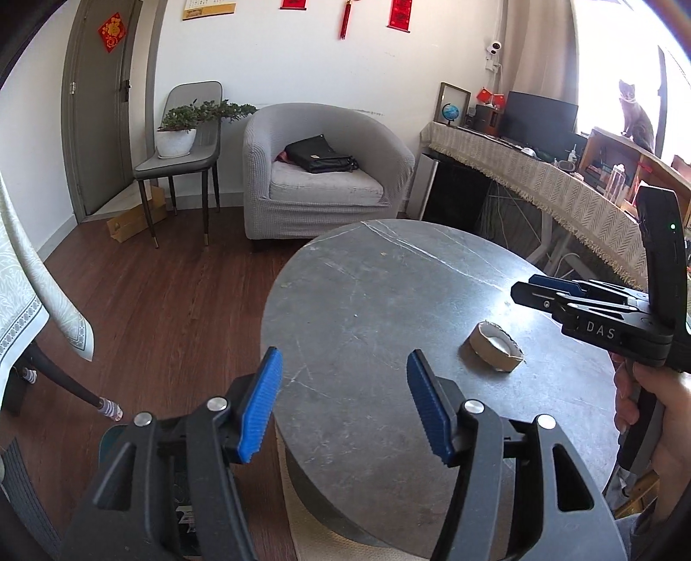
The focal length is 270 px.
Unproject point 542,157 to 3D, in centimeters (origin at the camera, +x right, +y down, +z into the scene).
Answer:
(92.5, -59.5, 86.1)

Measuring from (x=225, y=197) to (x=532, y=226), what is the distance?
1.890 m

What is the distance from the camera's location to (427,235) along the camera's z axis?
40.7 cm

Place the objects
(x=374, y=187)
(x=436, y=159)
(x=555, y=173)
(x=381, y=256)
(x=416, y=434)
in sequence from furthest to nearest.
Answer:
(x=436, y=159)
(x=374, y=187)
(x=555, y=173)
(x=381, y=256)
(x=416, y=434)

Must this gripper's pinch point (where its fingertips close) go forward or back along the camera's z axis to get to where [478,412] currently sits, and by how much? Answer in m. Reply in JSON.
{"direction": "back", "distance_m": 0.059}

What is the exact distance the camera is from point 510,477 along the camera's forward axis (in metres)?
0.130

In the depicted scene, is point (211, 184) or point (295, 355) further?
point (211, 184)

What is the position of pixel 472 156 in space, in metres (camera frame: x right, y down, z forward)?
(0.667, -0.668, 1.132)

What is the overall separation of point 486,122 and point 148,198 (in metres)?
2.277

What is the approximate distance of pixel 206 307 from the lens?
2.928 ft

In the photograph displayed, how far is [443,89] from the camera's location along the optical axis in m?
1.281

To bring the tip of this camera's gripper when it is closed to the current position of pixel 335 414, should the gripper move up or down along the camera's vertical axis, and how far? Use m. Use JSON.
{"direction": "down", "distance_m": 0.054}

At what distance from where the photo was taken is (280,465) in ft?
1.742

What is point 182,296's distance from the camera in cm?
91.0

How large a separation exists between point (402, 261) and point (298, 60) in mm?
1466

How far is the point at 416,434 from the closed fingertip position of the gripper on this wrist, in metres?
0.094

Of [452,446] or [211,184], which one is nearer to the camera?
[452,446]

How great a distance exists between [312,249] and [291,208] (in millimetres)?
761

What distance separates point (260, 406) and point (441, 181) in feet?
5.400

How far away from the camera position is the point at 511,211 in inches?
54.63

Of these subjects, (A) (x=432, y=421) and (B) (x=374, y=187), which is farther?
(B) (x=374, y=187)

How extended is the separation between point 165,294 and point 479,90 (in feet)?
7.288

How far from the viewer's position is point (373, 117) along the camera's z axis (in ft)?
4.537

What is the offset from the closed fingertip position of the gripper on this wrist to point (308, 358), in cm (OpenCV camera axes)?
(-2.7, 2.2, 7.2)

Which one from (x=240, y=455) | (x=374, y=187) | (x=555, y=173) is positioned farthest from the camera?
(x=374, y=187)

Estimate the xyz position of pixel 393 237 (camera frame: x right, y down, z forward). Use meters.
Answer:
(0.073, -0.070, 0.381)

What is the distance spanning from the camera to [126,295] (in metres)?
0.850
